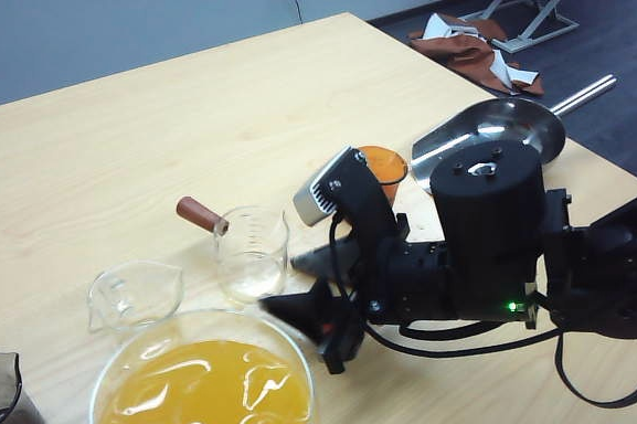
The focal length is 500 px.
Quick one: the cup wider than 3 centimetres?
yes
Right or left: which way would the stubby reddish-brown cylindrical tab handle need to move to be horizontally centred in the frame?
right
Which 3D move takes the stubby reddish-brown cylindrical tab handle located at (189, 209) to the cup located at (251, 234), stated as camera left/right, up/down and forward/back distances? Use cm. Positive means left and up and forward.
[-4.4, -1.8, +5.0]
